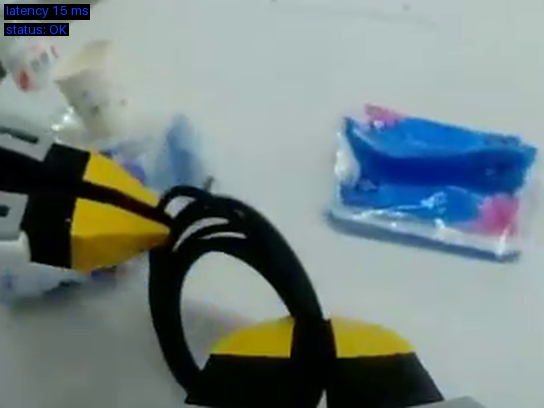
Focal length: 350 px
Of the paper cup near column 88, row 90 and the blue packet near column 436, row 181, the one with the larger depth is the paper cup.
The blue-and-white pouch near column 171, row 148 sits 26.8 centimetres from the camera.
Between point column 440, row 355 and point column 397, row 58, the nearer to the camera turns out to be point column 440, row 355.
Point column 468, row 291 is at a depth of 17.8 centimetres.
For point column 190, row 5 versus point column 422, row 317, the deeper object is point column 190, row 5.
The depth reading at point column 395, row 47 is 33.8 centimetres.
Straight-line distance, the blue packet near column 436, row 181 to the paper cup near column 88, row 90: 30.1 centimetres.
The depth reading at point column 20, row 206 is 11.7 centimetres.
